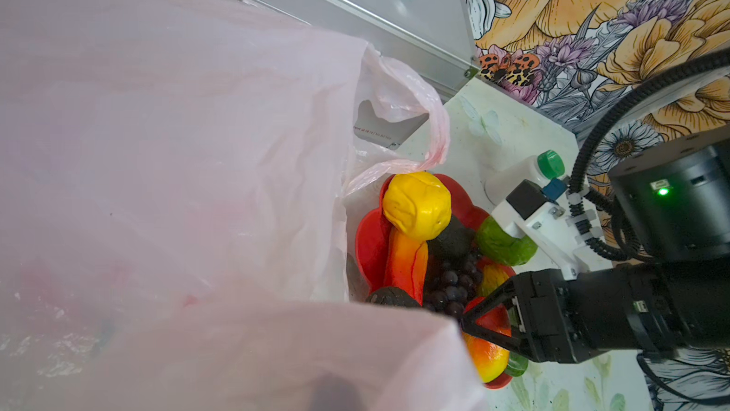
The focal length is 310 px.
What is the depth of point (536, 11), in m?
0.572
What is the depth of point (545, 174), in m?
0.469
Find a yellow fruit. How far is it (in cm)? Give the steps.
Position in the image: (416, 205)
Endpoints: (390, 182), (446, 226)
Size in pixels = √((446 − 390)² + (226 − 182)²) = 71 px
Actual size ≈ 8.0 cm
Depth = focal length × actual size ÷ size in pixels = 310 × 8.0 ÷ 71 = 34.9 cm
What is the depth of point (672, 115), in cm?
68.1
